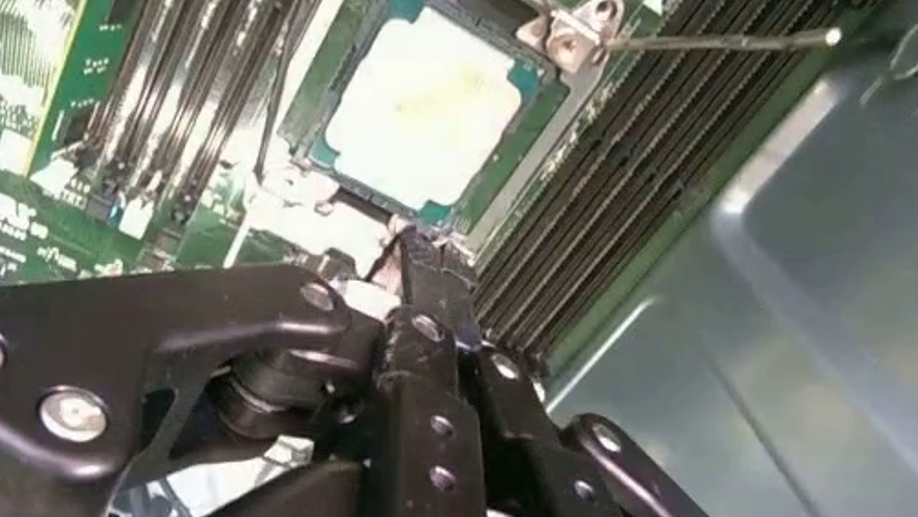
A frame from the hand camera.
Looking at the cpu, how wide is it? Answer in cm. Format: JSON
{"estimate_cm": 4.3}
